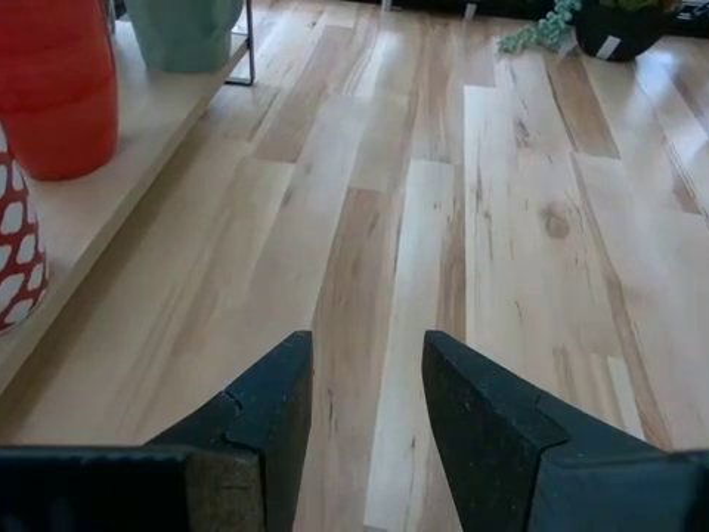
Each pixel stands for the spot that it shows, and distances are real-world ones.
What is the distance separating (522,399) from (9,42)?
0.265 m

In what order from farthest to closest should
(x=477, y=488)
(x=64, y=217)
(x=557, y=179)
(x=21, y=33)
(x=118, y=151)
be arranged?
(x=557, y=179)
(x=118, y=151)
(x=64, y=217)
(x=21, y=33)
(x=477, y=488)

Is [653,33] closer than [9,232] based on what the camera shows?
No

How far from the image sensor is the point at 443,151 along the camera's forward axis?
403 mm

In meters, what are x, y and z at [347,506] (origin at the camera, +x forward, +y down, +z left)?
(0.206, 0.104, 0.003)

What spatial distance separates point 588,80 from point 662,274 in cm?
28.2

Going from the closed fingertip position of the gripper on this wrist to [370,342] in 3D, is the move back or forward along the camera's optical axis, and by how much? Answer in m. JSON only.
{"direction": "forward", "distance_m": 0.156}

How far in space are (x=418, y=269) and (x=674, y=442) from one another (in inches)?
6.24

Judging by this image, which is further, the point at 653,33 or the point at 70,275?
the point at 653,33

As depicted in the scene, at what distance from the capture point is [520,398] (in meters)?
0.074

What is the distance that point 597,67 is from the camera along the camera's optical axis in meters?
0.538

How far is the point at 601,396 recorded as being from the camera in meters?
0.253

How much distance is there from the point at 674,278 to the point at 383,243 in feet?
0.624

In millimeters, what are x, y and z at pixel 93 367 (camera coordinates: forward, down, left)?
(241, 53, 136)

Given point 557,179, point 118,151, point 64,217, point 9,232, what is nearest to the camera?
point 9,232

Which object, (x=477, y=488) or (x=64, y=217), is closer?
(x=477, y=488)

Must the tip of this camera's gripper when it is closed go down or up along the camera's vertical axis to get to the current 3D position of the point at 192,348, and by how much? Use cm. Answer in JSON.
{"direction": "down", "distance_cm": 2.4}

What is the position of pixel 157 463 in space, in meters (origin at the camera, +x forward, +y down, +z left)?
(0.034, 0.014, 0.014)

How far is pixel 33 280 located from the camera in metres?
0.201

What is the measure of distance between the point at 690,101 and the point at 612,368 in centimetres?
37.4

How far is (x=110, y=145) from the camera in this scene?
285mm

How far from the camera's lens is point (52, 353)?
0.244 metres

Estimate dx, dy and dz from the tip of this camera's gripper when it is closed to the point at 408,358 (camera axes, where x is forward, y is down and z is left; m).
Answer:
(0.150, 0.030, -0.024)

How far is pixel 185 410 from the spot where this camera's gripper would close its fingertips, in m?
0.157

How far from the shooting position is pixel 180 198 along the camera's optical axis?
0.337m

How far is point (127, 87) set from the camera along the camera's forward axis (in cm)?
35.3

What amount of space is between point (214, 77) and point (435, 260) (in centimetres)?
22.8
